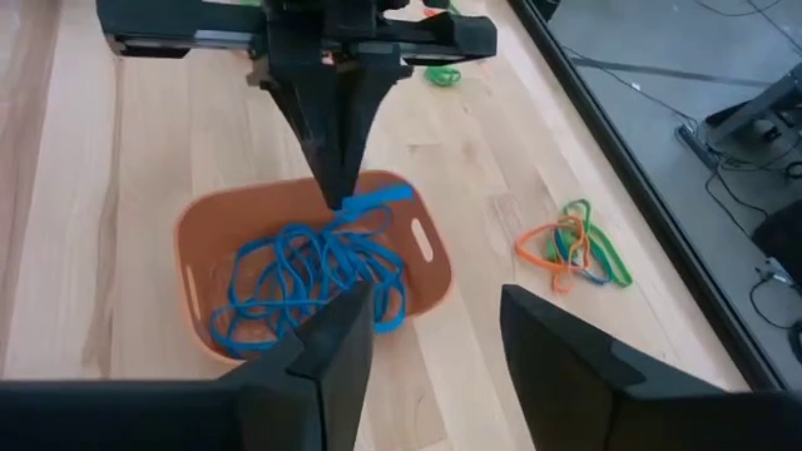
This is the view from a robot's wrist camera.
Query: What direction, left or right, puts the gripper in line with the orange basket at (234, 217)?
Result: Left
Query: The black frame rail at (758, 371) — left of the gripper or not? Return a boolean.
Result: False
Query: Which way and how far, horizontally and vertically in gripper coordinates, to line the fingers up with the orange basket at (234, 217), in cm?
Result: 11.8 cm left; 2.8 cm down
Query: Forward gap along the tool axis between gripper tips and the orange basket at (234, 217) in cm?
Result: 14.6 cm
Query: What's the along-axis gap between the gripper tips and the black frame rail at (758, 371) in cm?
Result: 19.9 cm
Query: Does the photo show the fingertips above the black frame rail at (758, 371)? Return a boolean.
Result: True
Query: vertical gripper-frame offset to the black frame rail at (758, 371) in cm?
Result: 19.2 cm down
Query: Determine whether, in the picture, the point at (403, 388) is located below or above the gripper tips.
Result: Below
